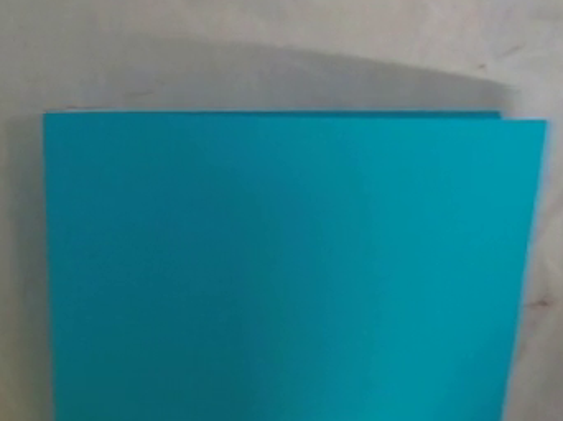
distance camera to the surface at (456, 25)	12.8 cm
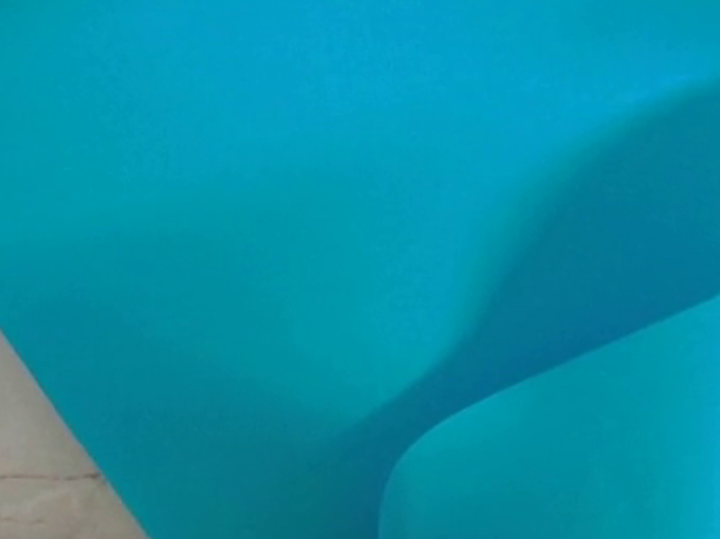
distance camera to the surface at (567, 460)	9.6 cm
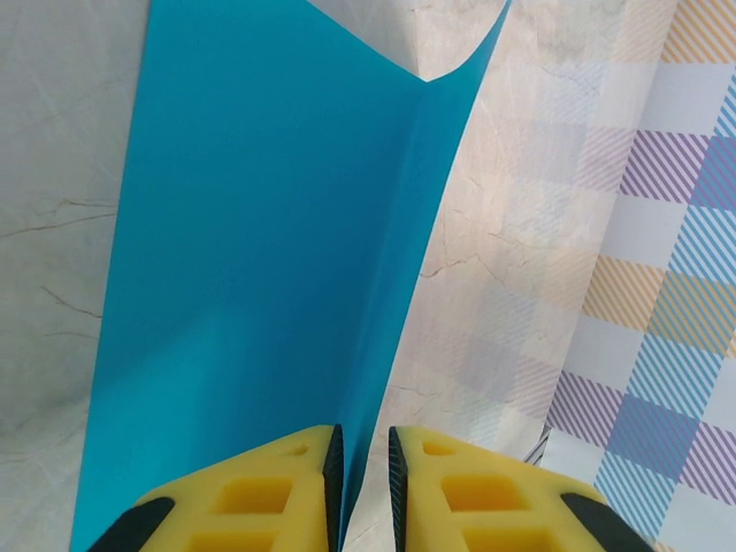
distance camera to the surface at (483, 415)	35.8 cm
